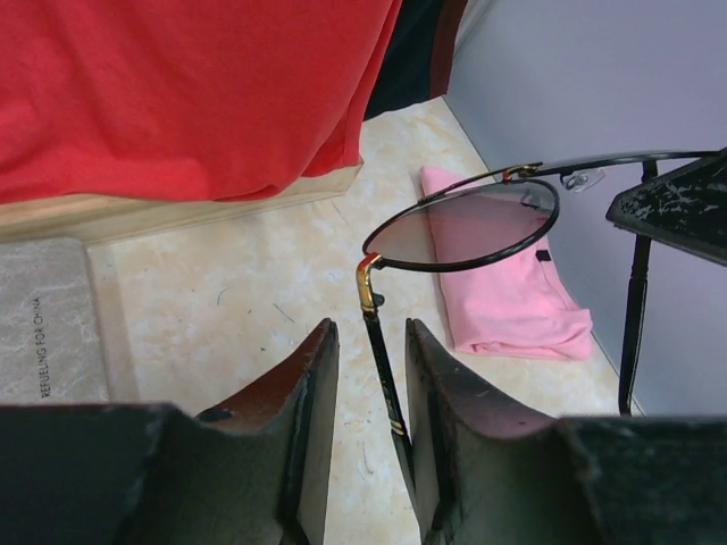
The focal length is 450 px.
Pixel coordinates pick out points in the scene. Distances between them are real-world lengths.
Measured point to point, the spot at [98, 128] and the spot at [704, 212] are 36.5 cm apart.
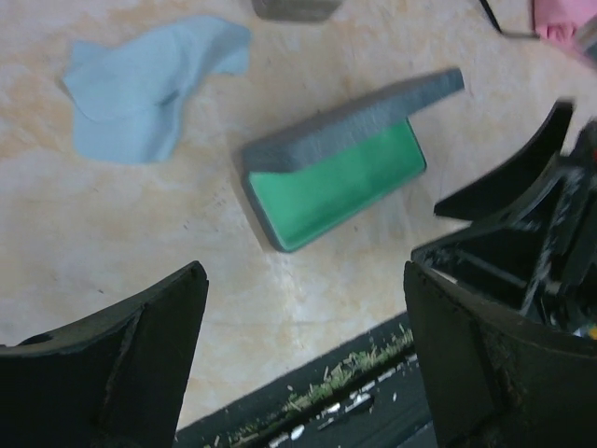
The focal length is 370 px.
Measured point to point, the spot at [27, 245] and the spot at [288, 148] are 15.8 cm apart.
